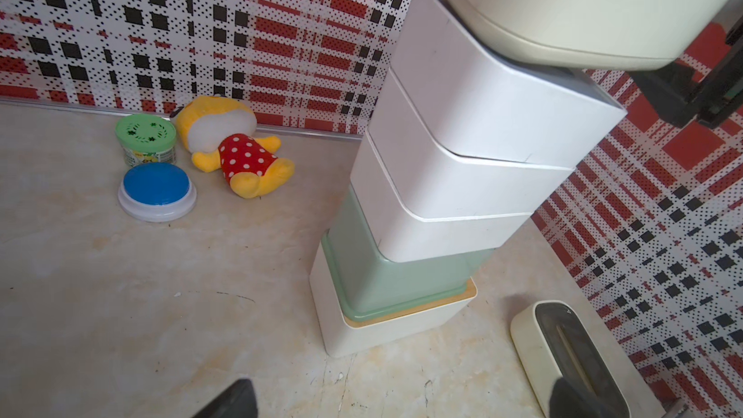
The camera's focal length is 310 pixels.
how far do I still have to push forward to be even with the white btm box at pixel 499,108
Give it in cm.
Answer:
14.3
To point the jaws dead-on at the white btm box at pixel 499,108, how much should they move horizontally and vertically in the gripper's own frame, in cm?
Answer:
right: 6.2 / up: 6.1
